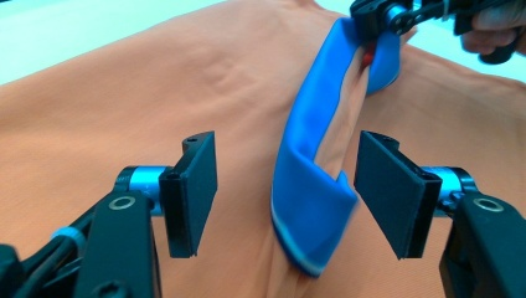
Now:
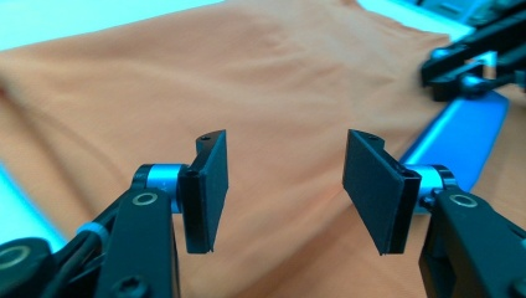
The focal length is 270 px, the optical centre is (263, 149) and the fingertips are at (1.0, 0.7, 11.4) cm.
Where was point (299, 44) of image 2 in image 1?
[248, 73]
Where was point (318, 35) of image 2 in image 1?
[270, 56]
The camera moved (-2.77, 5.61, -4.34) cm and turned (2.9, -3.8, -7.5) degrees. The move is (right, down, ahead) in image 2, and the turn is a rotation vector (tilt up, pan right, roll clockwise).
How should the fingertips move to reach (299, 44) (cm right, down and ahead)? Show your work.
Same point in image 1: (248, 73)
Lens distortion: small
With the camera's turn undone = (248, 73) rotated by (-2.9, 3.8, 7.5) degrees = (275, 87)
Disparity in y = 87 - 44 = 43 px
Pixels from centre = 87 - 149 = -62 px
Depth = (focal length * move down - pixels from centre * move ahead) / disparity = (270 * 5.61 - (-62) * (-4.34)) / 43 = (1514.7 - 269.08) / 43 = 1245.62 / 43 = 29.0 cm
Right of the camera = (x - centre x) * depth / focal length = (299 - 263) * 29.0 / 270 = 3.9 cm
Down from the camera = (y - centre y) * depth / focal length = (44 - 149) * 29.0 / 270 = -11.3 cm
Offset = (right, down, depth) - fingertips = (3.9, -11.3, 29.0) - (1.0, 0.7, 11.4) = (2.9, -12.0, 17.6) cm
Between the fingers? no
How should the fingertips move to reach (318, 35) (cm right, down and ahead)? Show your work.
Same point in image 1: (270, 56)
Lens distortion: small
With the camera's turn undone = (270, 56) rotated by (-2.9, 3.8, 7.5) degrees = (299, 73)
Disparity in y = 73 - 35 = 38 px
Pixels from centre = 73 - 149 = -76 px
Depth = (focal length * move down - pixels from centre * move ahead) / disparity = (270 * 5.61 - (-76) * (-4.34)) / 38 = (1514.7 - 329.84) / 38 = 1184.86 / 38 = 31.2 cm
Right of the camera = (x - centre x) * depth / focal length = (318 - 263) * 31.2 / 270 = 6.4 cm
Down from the camera = (y - centre y) * depth / focal length = (35 - 149) * 31.2 / 270 = -13.2 cm
Offset = (right, down, depth) - fingertips = (6.4, -13.2, 31.2) - (1.0, 0.7, 11.4) = (5.4, -13.9, 19.8) cm
Between the fingers? no
